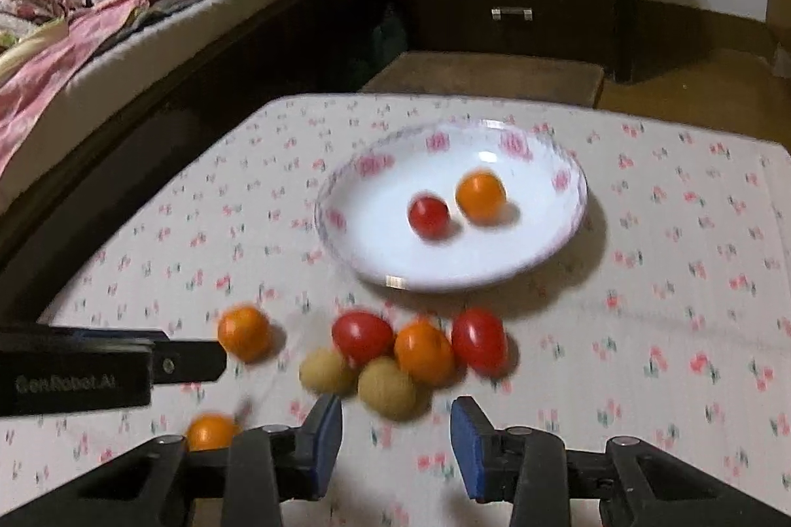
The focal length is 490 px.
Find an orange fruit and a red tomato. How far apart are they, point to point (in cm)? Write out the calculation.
Orange fruit: at (424, 351), depth ≈ 25.2 cm
Red tomato: at (428, 217), depth ≈ 32.3 cm
Offset in the image plane ≈ 8.1 cm
Depth offset = 32.3 - 25.2 = 7.1 cm
Straight-line distance = √(offset in the image plane² + depth offset²) = √(8.1² + 7.1²) = 10.8 cm
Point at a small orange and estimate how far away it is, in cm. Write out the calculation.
Position in the image: (480, 196)
Edges: (461, 212), (503, 185)
Span in the image = √((503 - 461)² + (212 - 185)²) = 50 px
True span ≈ 3.5 cm
Distance from the camera = focal length × true span / span in the image = 490 × 3.5 / 50 = 34.3 cm
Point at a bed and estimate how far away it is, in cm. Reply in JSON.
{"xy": [31, 55], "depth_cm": 38.8}
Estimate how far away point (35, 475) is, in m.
0.26
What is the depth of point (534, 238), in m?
0.31
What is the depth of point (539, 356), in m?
0.26
